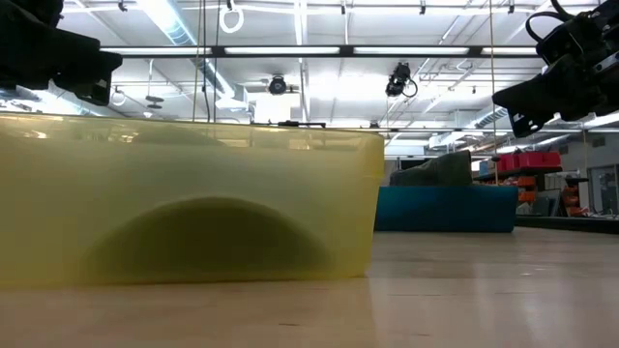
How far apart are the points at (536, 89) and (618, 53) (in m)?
0.070
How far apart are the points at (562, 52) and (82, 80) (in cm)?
55.5
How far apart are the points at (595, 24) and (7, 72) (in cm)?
61.1
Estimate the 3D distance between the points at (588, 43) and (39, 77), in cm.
61.0
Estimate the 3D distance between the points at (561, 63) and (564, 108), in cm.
5.0
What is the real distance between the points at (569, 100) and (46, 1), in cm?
57.8
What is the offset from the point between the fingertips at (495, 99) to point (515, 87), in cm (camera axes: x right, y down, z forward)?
1.7, -1.1, -0.8
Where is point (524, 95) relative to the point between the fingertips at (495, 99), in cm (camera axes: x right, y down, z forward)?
2.5, -0.1, -1.2
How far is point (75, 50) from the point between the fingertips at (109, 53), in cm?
2.9
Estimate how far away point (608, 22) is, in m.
0.340
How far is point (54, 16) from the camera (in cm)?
35.6
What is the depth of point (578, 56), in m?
0.364
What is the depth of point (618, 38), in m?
0.308
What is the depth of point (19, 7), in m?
0.323
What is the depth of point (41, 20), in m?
0.346
